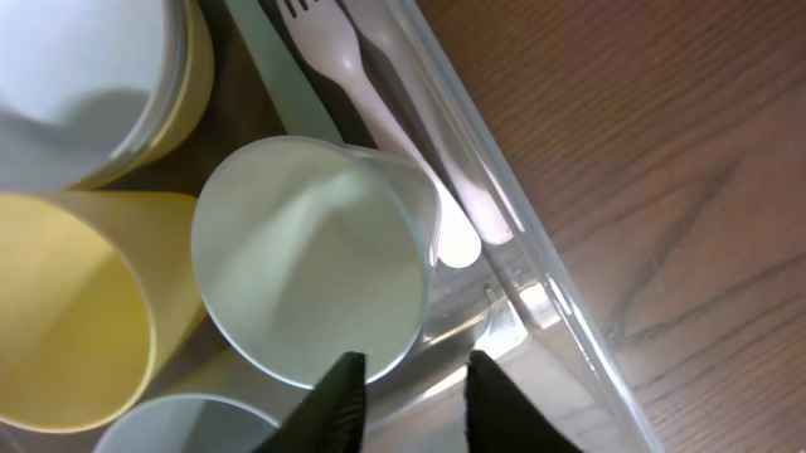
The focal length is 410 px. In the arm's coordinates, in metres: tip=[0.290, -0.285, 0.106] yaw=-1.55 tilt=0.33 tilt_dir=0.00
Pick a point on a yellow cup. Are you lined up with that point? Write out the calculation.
Yellow cup: pixel (76, 308)
Spot straight below the gripper: (402, 264)
Offset right in the image ~ -0.133 m
Offset up in the image ~ -0.009 m
Image right, in the arm's axes = (cos(yaw), sin(yaw)) = (cos(-1.55), sin(-1.55)) = (0.021, -1.000)
Image up, in the arm's axes = (-sin(yaw), cos(yaw)) = (1.000, 0.021)
Move = offset right * image right + offset up * image up = -0.133 * (0.021, -1.000) + (-0.009) * (1.000, 0.021) = (-0.012, 0.133) m
New position = tip + move = (0.290, -0.285) + (-0.012, 0.133) = (0.278, -0.152) m
Distance to move = sqrt((-0.012)**2 + 0.133**2) = 0.134 m
Lined up (within 0.02 m)? 0.134 >= 0.02, so no
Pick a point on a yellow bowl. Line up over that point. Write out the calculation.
Yellow bowl: pixel (190, 107)
Spot straight below the gripper: (402, 264)
Offset right in the image ~ -0.089 m
Offset up in the image ~ 0.073 m
Image right, in the arm's axes = (cos(yaw), sin(yaw)) = (cos(-1.55), sin(-1.55)) = (0.021, -1.000)
Image up, in the arm's axes = (-sin(yaw), cos(yaw)) = (1.000, 0.021)
Move = offset right * image right + offset up * image up = -0.089 * (0.021, -1.000) + 0.073 * (1.000, 0.021) = (0.071, 0.091) m
New position = tip + move = (0.290, -0.285) + (0.071, 0.091) = (0.361, -0.194) m
Distance to move = sqrt(0.071**2 + 0.091**2) = 0.115 m
Already lined up (within 0.02 m)? 0.115 >= 0.02, so no
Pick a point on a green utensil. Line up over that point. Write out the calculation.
Green utensil: pixel (283, 88)
Spot straight below the gripper: (402, 264)
Offset right in the image ~ -0.057 m
Offset up in the image ~ 0.085 m
Image right, in the arm's axes = (cos(yaw), sin(yaw)) = (cos(-1.55), sin(-1.55)) = (0.021, -1.000)
Image up, in the arm's axes = (-sin(yaw), cos(yaw)) = (1.000, 0.021)
Move = offset right * image right + offset up * image up = -0.057 * (0.021, -1.000) + 0.085 * (1.000, 0.021) = (0.084, 0.059) m
New position = tip + move = (0.290, -0.285) + (0.084, 0.059) = (0.374, -0.226) m
Distance to move = sqrt(0.084**2 + 0.059**2) = 0.103 m
Already lined up (within 0.02 m)? 0.103 >= 0.02, so no
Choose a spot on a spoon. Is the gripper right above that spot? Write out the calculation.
Spoon: pixel (484, 212)
Spot straight below the gripper: (402, 264)
Offset right in the image ~ 0.041 m
Offset up in the image ~ 0.027 m
Image right, in the arm's axes = (cos(yaw), sin(yaw)) = (cos(-1.55), sin(-1.55)) = (0.021, -1.000)
Image up, in the arm's axes = (-sin(yaw), cos(yaw)) = (1.000, 0.021)
Move = offset right * image right + offset up * image up = 0.041 * (0.021, -1.000) + 0.027 * (1.000, 0.021) = (0.028, -0.040) m
New position = tip + move = (0.290, -0.285) + (0.028, -0.040) = (0.318, -0.325) m
Distance to move = sqrt(0.028**2 + (-0.040)**2) = 0.049 m
Lined up (within 0.02 m)? 0.049 >= 0.02, so no
